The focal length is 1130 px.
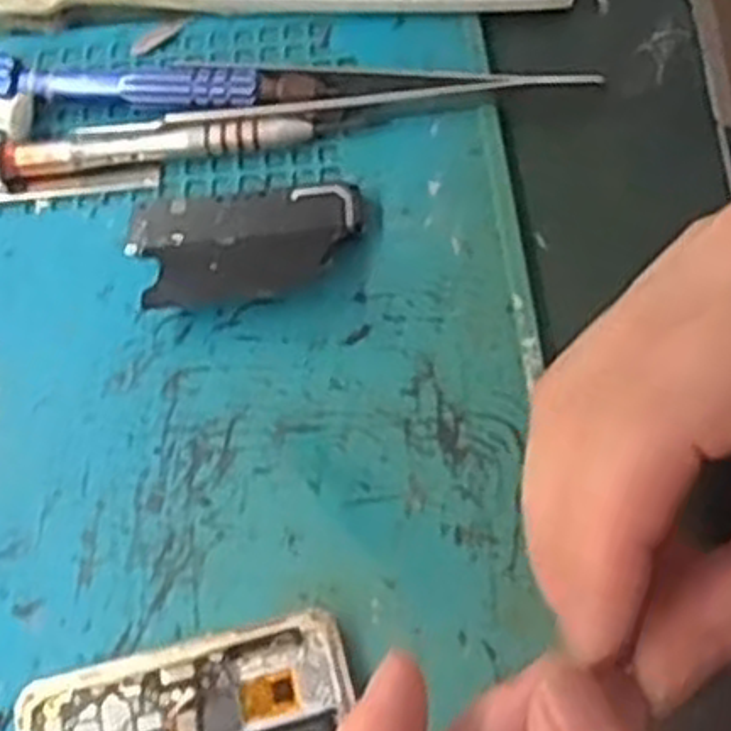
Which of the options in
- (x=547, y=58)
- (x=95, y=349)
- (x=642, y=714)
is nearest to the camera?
(x=642, y=714)

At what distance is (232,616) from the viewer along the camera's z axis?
10.91 inches

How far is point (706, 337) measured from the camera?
202mm

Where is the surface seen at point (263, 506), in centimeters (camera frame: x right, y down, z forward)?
(-2.6, 3.4, 28.8)

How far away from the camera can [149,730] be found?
0.261m

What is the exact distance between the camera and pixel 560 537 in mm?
216

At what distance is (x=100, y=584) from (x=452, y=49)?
0.615 ft

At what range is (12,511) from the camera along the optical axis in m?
0.290

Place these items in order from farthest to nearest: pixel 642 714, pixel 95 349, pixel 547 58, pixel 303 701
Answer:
pixel 547 58
pixel 95 349
pixel 303 701
pixel 642 714

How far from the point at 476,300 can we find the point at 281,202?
0.062m

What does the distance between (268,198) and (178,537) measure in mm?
98

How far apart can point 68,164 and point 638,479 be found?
198 mm

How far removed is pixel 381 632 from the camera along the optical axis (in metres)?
0.275

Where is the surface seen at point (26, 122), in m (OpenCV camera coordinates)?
(-0.102, -0.073, 0.330)

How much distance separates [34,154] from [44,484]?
0.321 feet

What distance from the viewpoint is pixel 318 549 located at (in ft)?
0.930

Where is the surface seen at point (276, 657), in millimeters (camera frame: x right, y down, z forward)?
(-21, 66, 271)

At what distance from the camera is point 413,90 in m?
0.329

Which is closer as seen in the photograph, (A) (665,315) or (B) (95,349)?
(A) (665,315)

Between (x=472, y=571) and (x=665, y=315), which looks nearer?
(x=665, y=315)

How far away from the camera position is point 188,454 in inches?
11.60

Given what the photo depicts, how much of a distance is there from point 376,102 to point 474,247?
5.5cm

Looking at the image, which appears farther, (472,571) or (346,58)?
(346,58)
